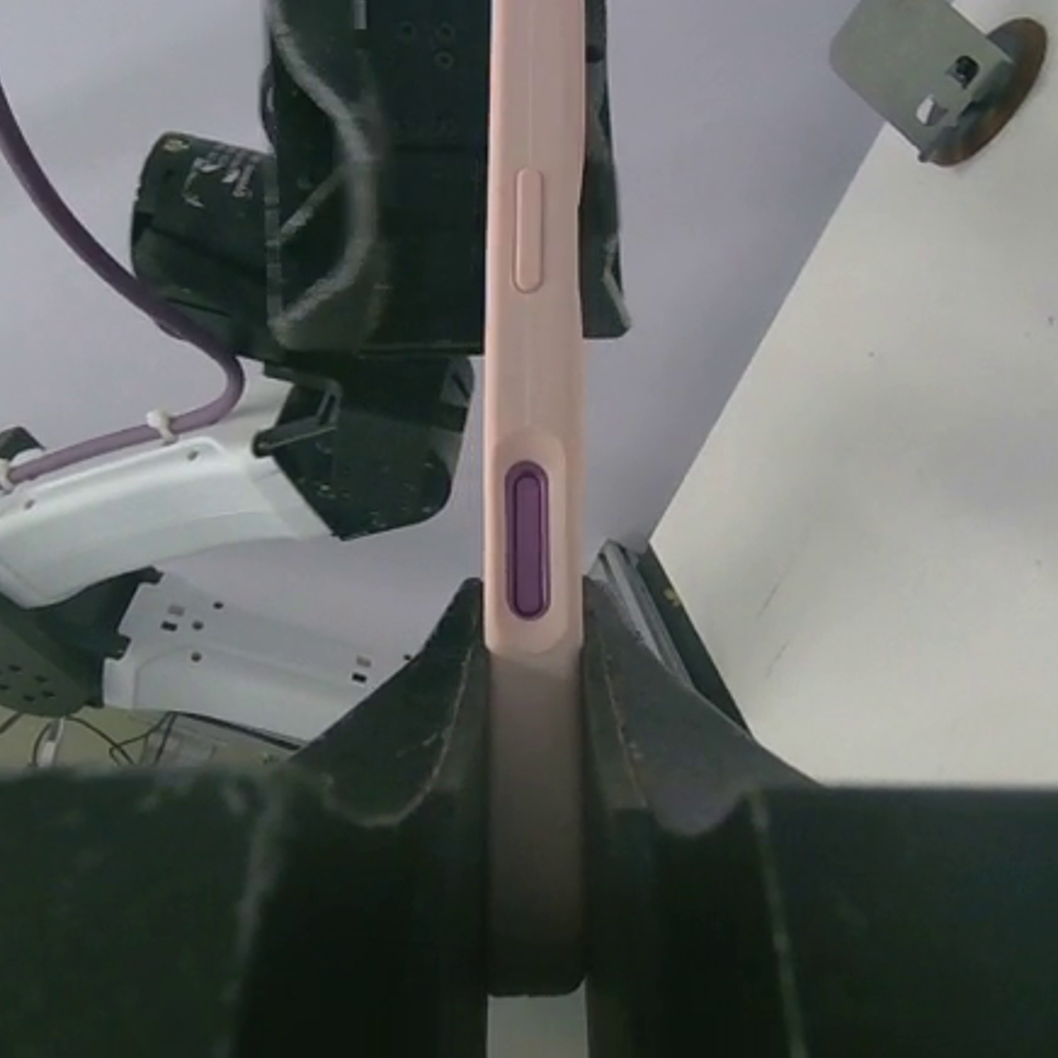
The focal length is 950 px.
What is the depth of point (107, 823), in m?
0.033
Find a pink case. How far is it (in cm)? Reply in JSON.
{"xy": [535, 353], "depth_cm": 11.8}
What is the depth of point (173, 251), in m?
0.312
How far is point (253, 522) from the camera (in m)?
0.397
